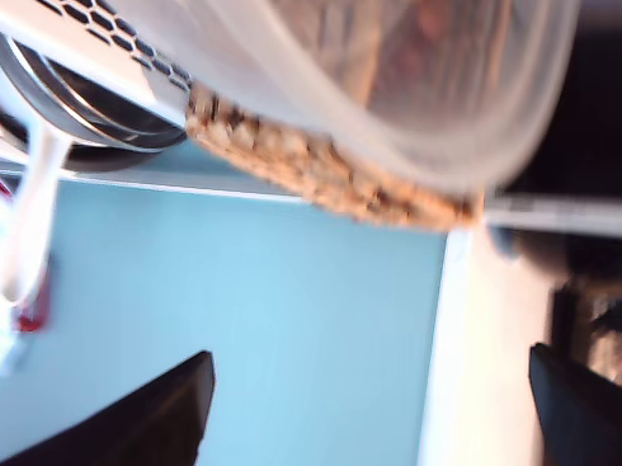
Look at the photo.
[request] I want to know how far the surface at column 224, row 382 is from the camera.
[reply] Looks like 58 cm.
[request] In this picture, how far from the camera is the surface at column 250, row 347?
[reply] I'd say 57 cm.
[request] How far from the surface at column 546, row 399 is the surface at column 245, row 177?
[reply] ~44 cm
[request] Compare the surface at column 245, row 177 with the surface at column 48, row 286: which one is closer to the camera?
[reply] The surface at column 245, row 177 is closer to the camera.
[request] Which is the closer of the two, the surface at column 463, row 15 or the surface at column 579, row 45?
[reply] Pretty sure it's the surface at column 463, row 15.
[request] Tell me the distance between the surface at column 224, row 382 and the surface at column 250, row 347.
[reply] approx 5 cm
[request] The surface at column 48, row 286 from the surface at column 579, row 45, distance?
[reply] My estimate is 66 cm.
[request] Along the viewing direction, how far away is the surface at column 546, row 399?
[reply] 12 cm or so.
